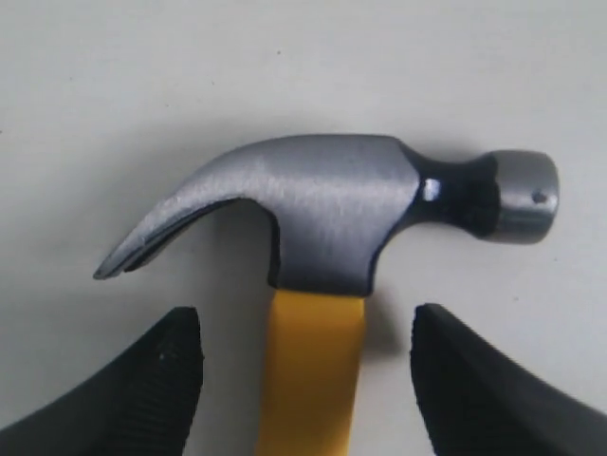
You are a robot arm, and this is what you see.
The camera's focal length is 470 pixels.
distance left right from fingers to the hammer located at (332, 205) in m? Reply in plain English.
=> 0.005 m right.
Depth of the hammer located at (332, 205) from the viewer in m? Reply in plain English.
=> Approximately 0.103 m.
